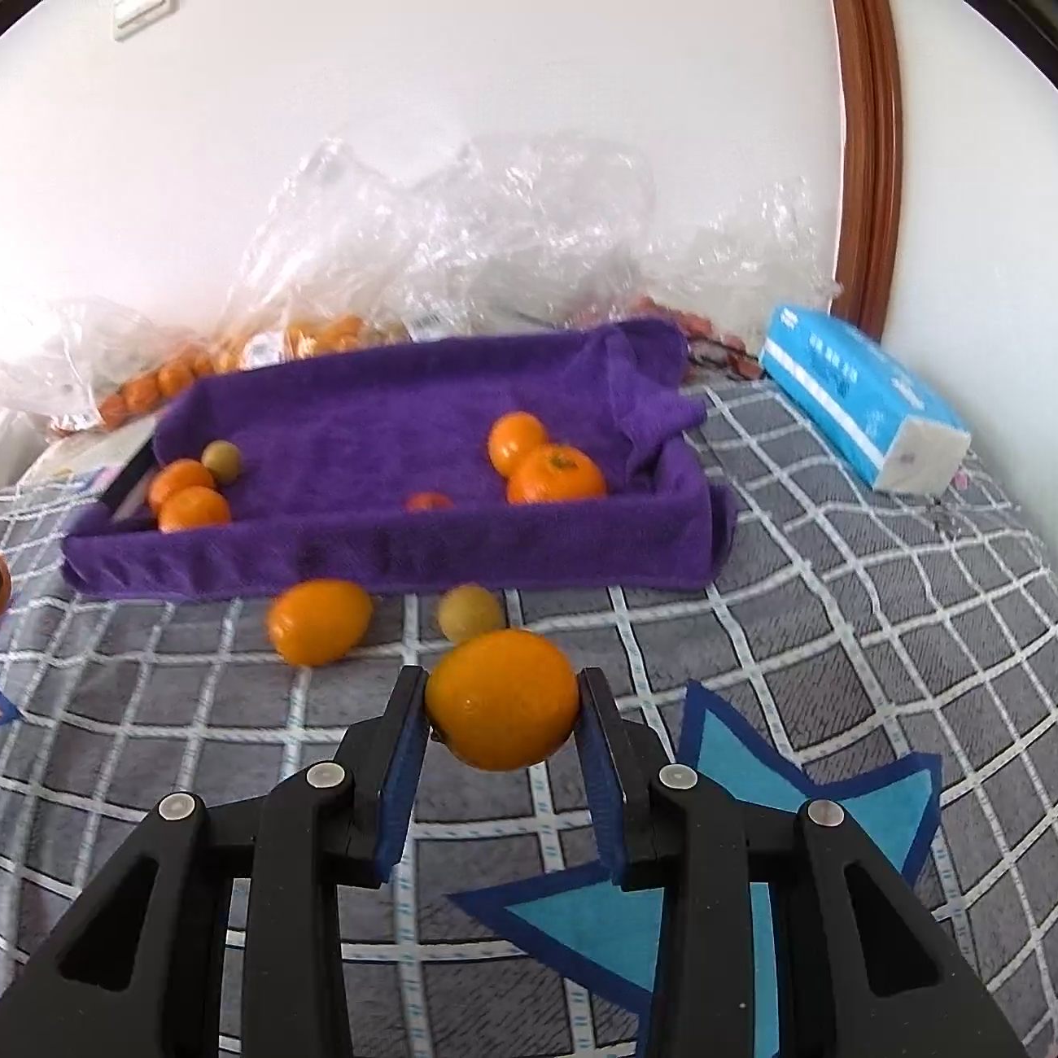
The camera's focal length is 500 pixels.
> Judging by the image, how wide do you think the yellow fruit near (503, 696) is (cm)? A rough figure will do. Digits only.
3
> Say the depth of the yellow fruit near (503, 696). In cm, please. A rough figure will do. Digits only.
10
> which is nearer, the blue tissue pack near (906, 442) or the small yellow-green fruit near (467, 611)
small yellow-green fruit
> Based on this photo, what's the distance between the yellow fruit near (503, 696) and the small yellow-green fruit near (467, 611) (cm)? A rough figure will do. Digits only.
8
